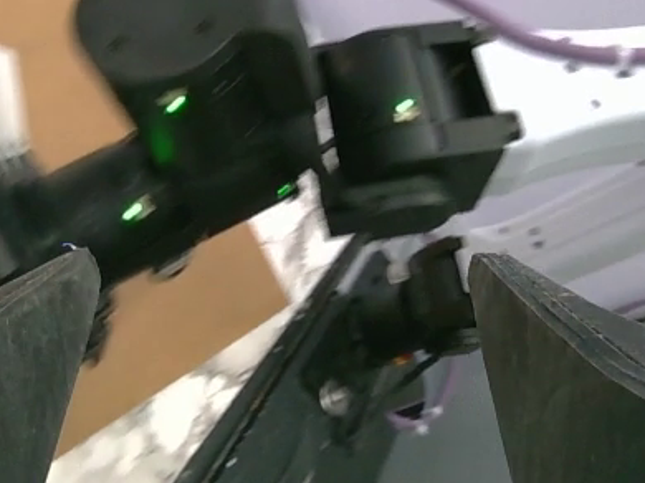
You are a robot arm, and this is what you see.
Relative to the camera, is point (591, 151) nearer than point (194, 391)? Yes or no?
yes
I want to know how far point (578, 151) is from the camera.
About 27.7 cm.
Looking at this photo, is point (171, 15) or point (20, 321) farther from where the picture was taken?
I'd go with point (171, 15).
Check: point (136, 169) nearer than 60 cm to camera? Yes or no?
yes
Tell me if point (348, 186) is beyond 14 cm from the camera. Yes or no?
yes
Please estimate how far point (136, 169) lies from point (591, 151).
About 19.2 cm apart.
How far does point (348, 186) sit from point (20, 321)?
~16.2 cm
